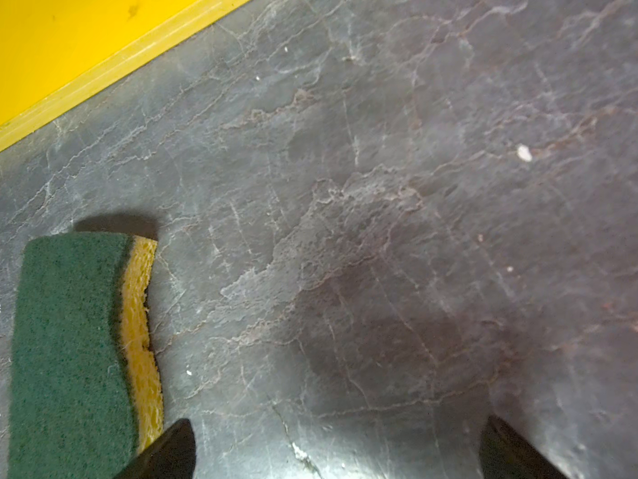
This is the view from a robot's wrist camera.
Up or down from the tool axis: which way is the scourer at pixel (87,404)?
down
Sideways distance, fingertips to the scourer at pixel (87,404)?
left 10 cm
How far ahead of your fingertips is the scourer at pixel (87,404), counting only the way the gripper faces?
3 cm
